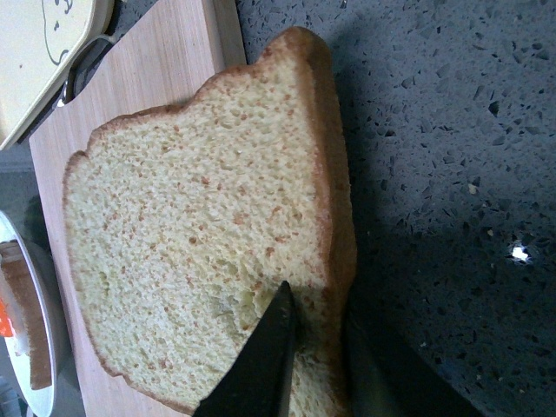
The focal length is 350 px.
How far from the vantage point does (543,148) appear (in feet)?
0.24

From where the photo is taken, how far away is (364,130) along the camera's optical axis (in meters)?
0.10

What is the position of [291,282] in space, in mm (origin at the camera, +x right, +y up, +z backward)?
(3, -18, -91)

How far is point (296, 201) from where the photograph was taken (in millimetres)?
87

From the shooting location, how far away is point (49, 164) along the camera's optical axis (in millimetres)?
246

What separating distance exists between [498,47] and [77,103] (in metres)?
0.20

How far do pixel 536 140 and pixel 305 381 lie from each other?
0.08 m

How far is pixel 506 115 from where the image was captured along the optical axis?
0.253 feet

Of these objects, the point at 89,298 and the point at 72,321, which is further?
the point at 72,321

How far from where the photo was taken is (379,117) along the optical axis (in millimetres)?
97

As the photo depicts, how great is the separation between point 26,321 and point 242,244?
26.5 cm

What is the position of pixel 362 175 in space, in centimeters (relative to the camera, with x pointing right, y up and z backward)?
(2.5, 1.1, -10.3)

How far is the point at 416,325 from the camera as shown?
0.324 ft

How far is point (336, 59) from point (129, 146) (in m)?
0.08

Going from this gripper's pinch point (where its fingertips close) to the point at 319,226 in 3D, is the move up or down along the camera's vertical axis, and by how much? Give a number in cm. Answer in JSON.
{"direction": "up", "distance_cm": 1.9}

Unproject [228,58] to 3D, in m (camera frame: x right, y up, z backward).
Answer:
(-0.018, 0.054, -0.120)

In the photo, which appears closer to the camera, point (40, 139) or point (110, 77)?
point (110, 77)

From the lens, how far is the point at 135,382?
149 mm

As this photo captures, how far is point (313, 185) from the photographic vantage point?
84 mm

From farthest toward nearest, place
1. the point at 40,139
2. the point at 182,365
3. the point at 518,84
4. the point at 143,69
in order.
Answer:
1. the point at 40,139
2. the point at 143,69
3. the point at 182,365
4. the point at 518,84

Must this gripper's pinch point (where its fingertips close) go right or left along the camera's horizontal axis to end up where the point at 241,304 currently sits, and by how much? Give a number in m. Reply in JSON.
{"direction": "left", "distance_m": 0.019}

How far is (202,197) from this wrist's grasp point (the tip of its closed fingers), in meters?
0.04

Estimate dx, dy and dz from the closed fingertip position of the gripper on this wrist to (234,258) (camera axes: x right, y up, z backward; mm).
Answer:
(-21, 9, -1)

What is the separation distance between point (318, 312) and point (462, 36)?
2.93 inches

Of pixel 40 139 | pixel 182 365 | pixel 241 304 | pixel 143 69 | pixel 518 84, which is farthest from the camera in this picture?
pixel 40 139

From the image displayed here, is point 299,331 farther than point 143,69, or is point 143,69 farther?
point 143,69
